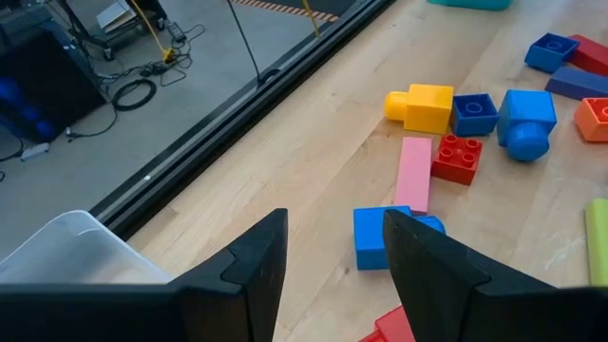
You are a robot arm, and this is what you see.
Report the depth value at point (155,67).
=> 2.2 m
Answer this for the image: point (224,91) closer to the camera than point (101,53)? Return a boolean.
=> True
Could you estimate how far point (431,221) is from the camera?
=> 0.2 m
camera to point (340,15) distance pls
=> 2.3 m
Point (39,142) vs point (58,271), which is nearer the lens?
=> Point (58,271)
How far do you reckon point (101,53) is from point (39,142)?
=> 1.0 m
